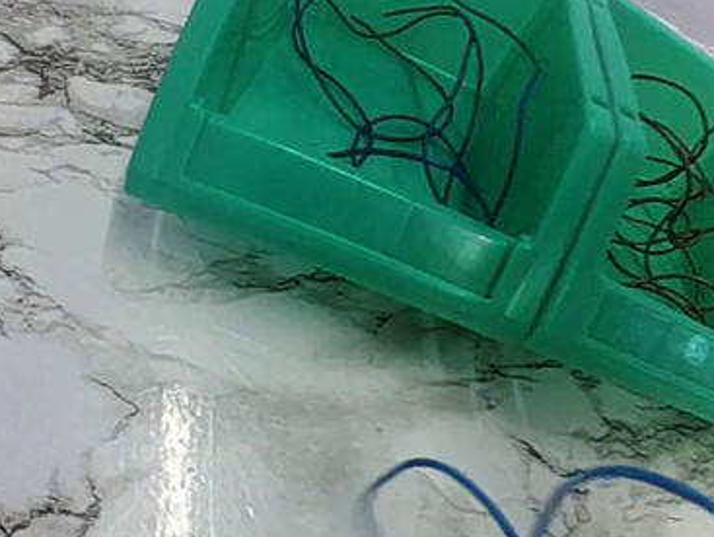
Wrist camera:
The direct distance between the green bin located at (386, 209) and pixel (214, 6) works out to 7.1 centimetres.
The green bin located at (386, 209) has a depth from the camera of 17.5 centimetres.
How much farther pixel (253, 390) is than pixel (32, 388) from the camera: 2.4 centimetres.
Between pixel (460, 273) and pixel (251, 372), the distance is 6.4 centimetres.
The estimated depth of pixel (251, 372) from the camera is 17.9 centimetres.
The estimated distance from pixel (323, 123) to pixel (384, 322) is 8.8 centimetres.
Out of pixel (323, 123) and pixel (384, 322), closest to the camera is pixel (384, 322).
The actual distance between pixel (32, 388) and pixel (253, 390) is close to 6.0 centimetres.
